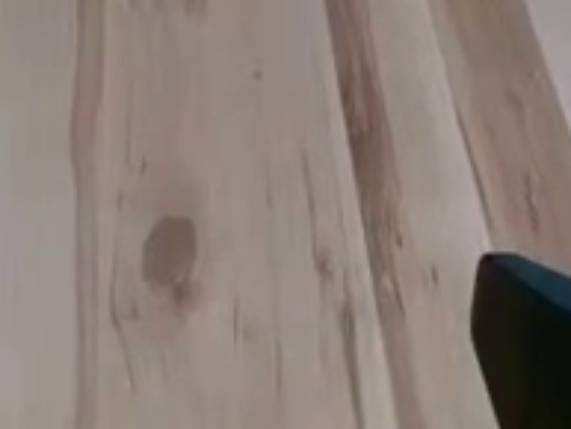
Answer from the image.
Q1. If I'm looking through this camera, how far away is the surface at column 504, row 377?
A1. 10.6 centimeters

Q2. Estimate the distance between the camera and the surface at column 81, row 4.
A2. 35.3 centimeters

Q3. When you look at this picture and think about how far things are from the camera, which would you say is nearer, the surface at column 522, row 66 or the surface at column 57, row 167?
A3. the surface at column 57, row 167

